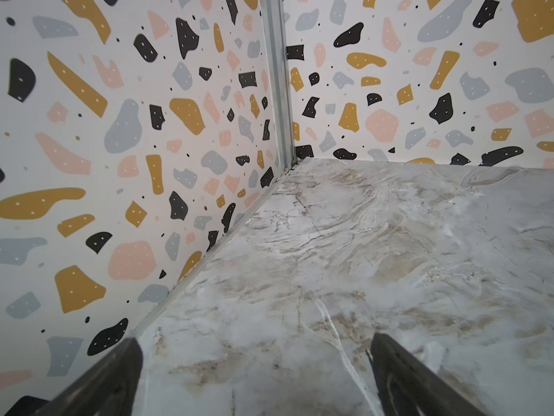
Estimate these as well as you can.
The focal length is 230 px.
What depth would a depth sensor at the camera report for the spot at (381, 384)? A rough figure will do. Reply in plain English. It's 9 cm away.
Estimate depth: the spot at (370, 101). A rough figure will do. Reply in plain English. The spot at (370, 101) sits about 47 cm away.
The spot at (382, 113) closer than 30 cm to the lens? True or false? false
What's the straight distance from the spot at (382, 113) over to the spot at (489, 169)? A rough figure will do. Reply in plain English. ~19 cm
Where along the depth axis is the spot at (242, 286), counting from the camera? A rough figure will do. Reply in plain English. Roughly 26 cm from the viewpoint.
When you look at this photo, can you tell me which of the two, the spot at (489, 169) or the spot at (309, 106), is positioned farther away from the camera that took it? Reply in plain English. The spot at (309, 106) lies farther out.
Tell me the distance from the viewpoint to the spot at (365, 354). A rough figure will do. Reply in plain English. Somewhere near 19 cm.
How long would a straight line from the spot at (242, 286) to the spot at (370, 101) be? A rough figure will do. Reply in plain English. Approximately 40 cm.
